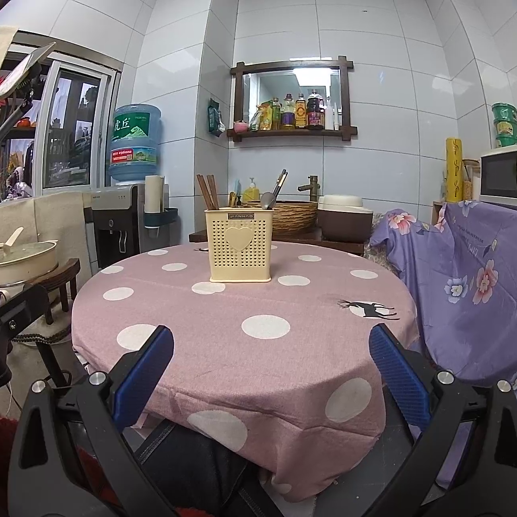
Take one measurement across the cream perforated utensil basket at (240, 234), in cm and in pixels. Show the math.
Physical size ≈ 13.0 cm
Opposite edges: (208, 245), (270, 245)
Apparent size = 270 − 208 = 62 px
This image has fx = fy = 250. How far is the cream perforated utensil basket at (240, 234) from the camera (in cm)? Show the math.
Distance from the camera = focal length × physical size / apparent size = 250 × 13.0 / 62 = 52.4 cm
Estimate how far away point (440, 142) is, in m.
1.105
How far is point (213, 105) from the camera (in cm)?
115.1
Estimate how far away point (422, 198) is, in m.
1.233
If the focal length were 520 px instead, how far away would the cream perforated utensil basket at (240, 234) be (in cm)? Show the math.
Distance from the camera = focal length × physical size / apparent size = 520 × 13.0 / 62 = 109.0 cm
